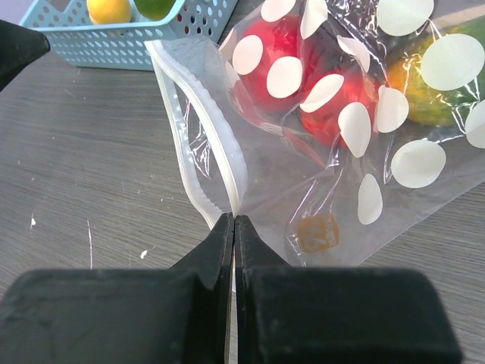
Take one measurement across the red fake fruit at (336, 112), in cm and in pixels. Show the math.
True size ≈ 4.8 cm
Endpoints: (312, 134), (374, 80)
Apparent size = √((374 - 312)² + (134 - 80)²) = 82 px
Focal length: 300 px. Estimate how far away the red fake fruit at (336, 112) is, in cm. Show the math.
Depth = focal length × true size / apparent size = 300 × 4.8 / 82 = 17.6 cm
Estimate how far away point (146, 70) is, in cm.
40.4
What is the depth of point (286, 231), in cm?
20.5
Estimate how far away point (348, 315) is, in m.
0.031
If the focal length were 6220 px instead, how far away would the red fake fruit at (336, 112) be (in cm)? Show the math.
Depth = focal length × true size / apparent size = 6220 × 4.8 / 82 = 364.1 cm
